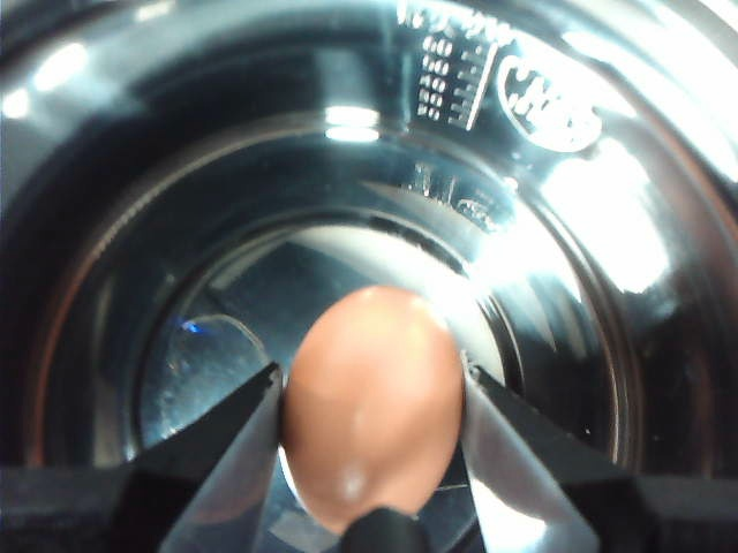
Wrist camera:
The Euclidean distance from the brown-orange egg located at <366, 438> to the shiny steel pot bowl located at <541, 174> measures 82 millimeters.
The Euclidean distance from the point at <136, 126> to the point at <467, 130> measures 85 millimeters.
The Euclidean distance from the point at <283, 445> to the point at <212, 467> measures 38 millimeters.
